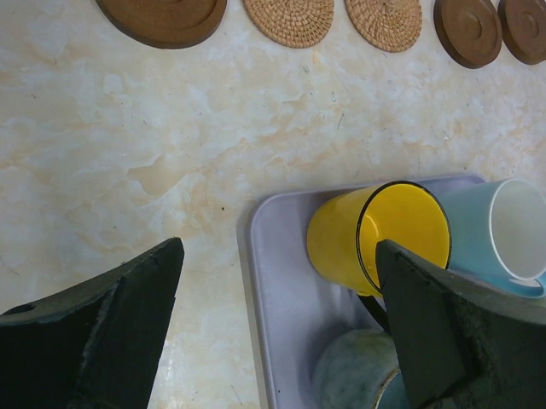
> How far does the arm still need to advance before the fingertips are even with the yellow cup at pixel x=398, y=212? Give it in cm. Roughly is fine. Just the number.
10
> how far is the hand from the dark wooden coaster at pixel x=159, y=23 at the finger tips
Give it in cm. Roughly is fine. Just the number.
22
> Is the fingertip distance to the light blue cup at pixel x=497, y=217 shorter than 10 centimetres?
no
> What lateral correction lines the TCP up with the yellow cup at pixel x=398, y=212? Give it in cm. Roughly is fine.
right by 10
